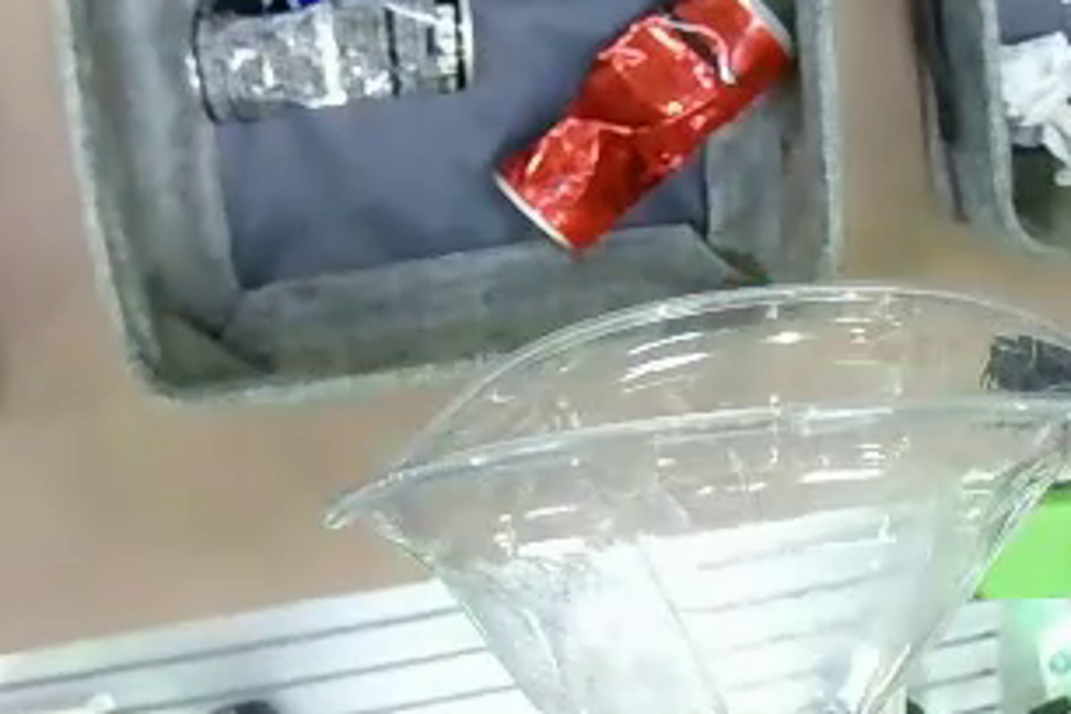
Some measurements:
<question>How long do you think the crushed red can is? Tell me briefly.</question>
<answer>That's around 125 mm.</answer>
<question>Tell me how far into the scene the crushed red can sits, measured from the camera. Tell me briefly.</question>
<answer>That's 484 mm.</answer>
